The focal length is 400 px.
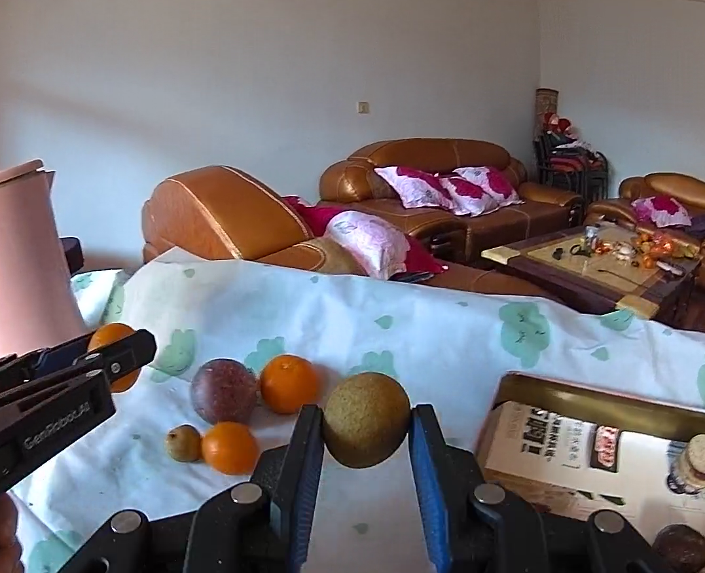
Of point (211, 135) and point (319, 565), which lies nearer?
point (319, 565)

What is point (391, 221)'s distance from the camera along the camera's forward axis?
2.10 metres

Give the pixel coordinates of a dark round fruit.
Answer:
[682, 549]

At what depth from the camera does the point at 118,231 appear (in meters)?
2.06

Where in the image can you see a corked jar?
(698, 462)

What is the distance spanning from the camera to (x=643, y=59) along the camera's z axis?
283.9 cm

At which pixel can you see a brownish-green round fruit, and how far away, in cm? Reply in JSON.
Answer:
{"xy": [366, 428], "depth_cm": 11.1}

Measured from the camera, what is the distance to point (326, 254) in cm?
118.9

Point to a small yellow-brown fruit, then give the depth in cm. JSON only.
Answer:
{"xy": [182, 442], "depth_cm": 23.4}

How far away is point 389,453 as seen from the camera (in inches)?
4.47

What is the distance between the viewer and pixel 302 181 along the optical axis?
268.5 cm

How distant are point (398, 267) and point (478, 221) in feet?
4.06

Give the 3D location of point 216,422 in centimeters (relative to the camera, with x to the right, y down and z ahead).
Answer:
(-9.6, 9.4, 25.8)

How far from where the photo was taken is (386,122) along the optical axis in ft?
9.63

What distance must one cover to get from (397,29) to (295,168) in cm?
145.4

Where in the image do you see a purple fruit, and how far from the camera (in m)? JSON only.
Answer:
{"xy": [223, 391], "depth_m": 0.259}

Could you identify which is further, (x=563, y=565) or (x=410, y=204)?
(x=410, y=204)

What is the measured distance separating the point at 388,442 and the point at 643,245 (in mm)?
2152

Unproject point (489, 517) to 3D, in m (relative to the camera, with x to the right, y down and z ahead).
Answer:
(0.027, 0.045, 0.067)

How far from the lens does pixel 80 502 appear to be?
191mm

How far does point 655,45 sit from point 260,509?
4.78 metres

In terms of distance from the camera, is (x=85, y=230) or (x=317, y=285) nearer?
(x=317, y=285)
